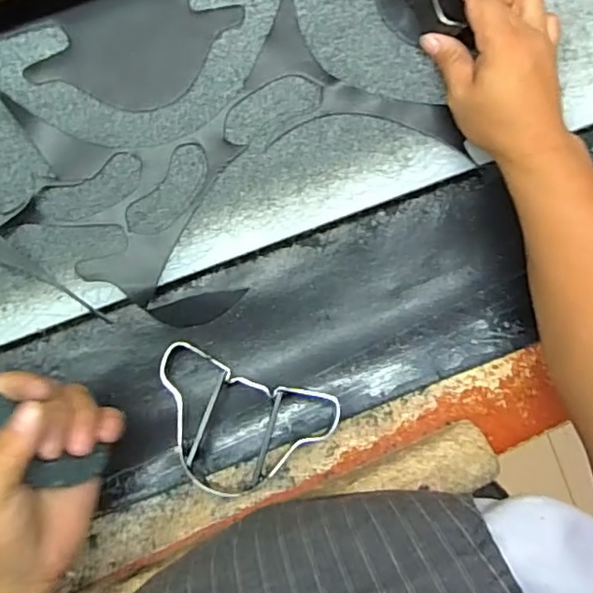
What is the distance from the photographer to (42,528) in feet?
1.069

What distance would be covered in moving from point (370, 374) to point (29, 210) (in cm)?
28.1

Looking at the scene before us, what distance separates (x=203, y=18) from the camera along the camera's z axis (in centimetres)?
41.5

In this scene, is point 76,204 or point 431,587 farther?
point 76,204

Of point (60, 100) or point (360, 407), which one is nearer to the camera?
point (60, 100)

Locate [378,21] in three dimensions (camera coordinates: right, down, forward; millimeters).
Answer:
(63, -211, 431)

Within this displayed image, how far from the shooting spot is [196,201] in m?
0.419

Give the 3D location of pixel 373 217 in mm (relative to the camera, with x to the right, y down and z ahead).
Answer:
(62, -66, 473)

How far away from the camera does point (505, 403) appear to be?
0.474 meters

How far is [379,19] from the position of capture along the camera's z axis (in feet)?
1.415

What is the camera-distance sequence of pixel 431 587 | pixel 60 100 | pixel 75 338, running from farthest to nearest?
pixel 75 338, pixel 60 100, pixel 431 587

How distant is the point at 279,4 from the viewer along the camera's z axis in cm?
42.1

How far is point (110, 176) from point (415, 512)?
29.7 centimetres

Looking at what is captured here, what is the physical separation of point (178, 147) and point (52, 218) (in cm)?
10.4

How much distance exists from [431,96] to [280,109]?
0.384 ft

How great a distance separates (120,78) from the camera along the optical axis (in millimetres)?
410

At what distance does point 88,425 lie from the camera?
336 mm

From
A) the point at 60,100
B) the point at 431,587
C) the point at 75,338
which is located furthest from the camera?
the point at 75,338

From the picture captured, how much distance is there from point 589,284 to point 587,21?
22.5cm

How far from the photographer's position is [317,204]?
431mm

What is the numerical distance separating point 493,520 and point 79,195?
1.083ft

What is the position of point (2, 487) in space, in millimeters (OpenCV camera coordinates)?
(-148, 95, 292)
